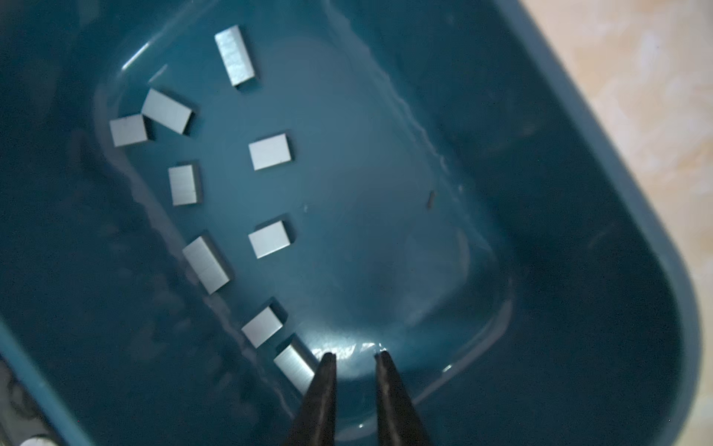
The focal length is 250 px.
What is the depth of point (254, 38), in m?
0.12
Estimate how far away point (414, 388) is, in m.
0.13
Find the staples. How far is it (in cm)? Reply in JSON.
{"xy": [270, 151], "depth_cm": 12.3}
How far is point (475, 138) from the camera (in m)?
0.10
